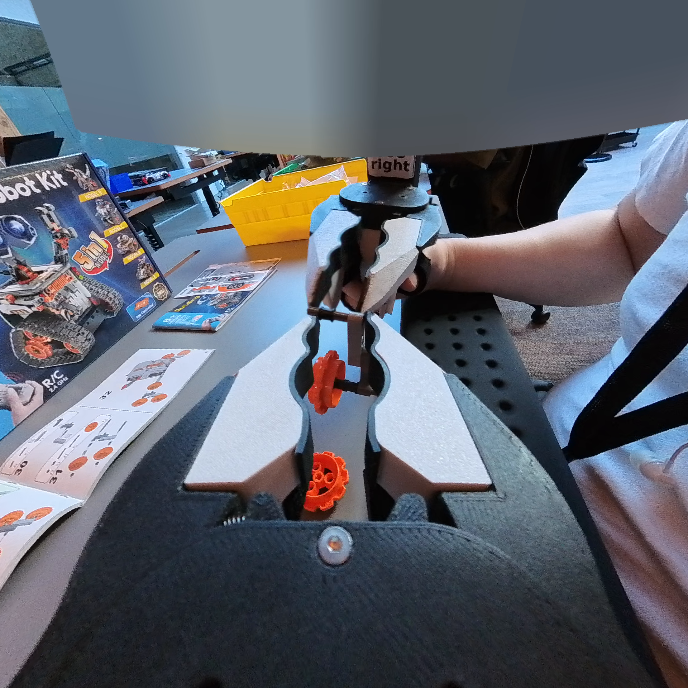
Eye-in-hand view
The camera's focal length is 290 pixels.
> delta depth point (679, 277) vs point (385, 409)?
The difference in camera distance, point (679, 277) minus point (385, 409), is 88 mm.
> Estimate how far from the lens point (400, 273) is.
From where the picture was taken, point (400, 273) is about 169 mm away.
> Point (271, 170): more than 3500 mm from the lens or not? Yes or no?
Yes
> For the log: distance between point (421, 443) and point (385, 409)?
Taking depth into account, point (421, 443) and point (385, 409) are 14 mm apart.
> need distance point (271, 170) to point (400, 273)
Measured point to point, point (271, 170) and point (400, 273) are 5346 mm apart.
